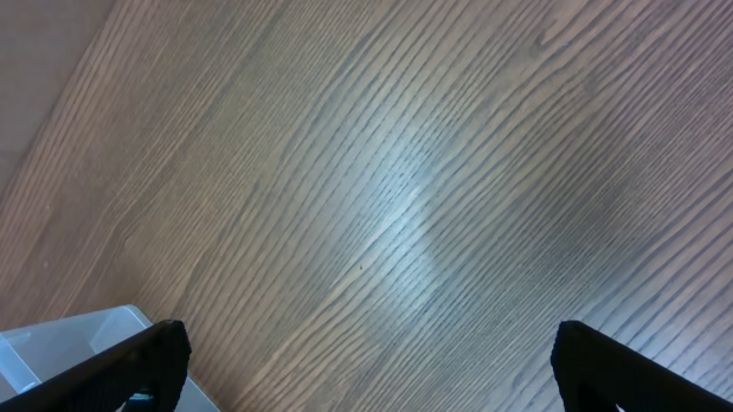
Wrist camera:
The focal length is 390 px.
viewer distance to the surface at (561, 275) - 31 centimetres.
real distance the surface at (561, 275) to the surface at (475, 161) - 11 centimetres.
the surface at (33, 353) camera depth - 29 centimetres.
